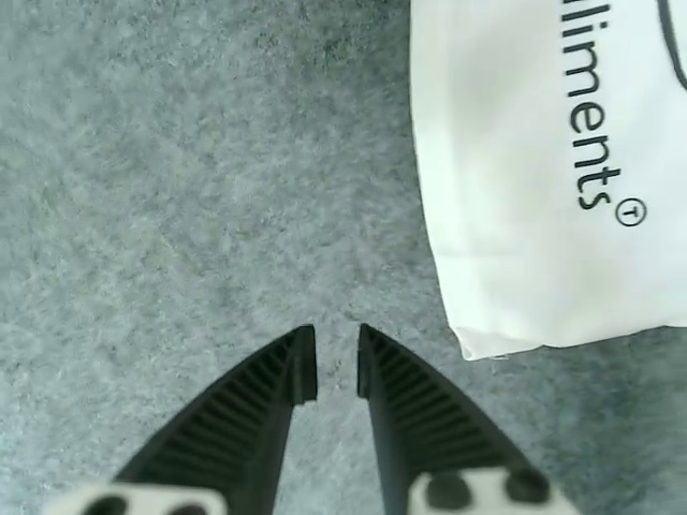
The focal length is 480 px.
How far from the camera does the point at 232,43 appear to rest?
20.9 centimetres

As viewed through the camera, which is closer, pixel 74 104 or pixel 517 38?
pixel 517 38

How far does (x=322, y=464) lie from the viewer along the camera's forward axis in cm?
25.5

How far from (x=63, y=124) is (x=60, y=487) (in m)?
0.20

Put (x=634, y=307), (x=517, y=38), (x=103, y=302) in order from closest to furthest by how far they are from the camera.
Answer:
(x=517, y=38) → (x=634, y=307) → (x=103, y=302)

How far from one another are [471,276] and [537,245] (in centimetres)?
3.2

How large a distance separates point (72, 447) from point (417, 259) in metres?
0.21

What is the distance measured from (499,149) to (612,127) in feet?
0.15

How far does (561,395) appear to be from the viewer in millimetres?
234

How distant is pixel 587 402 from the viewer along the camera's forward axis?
233mm

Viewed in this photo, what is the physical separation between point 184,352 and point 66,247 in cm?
7.7

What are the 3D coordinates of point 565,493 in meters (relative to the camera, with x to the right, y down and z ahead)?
(0.113, 0.119, 0.246)

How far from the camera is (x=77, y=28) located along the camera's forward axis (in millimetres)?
213

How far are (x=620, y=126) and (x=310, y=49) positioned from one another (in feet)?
0.44

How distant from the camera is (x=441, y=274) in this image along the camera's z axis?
0.734 ft

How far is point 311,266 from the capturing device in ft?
0.75

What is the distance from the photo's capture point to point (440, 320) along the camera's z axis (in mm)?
230

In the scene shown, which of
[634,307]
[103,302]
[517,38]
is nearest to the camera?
[517,38]

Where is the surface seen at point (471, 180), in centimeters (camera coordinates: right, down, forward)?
(5.7, -3.4, 21.3)

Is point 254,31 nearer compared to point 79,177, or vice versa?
point 254,31

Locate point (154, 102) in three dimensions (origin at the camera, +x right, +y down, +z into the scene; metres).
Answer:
(-0.084, -0.070, 0.218)

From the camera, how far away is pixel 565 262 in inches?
8.58
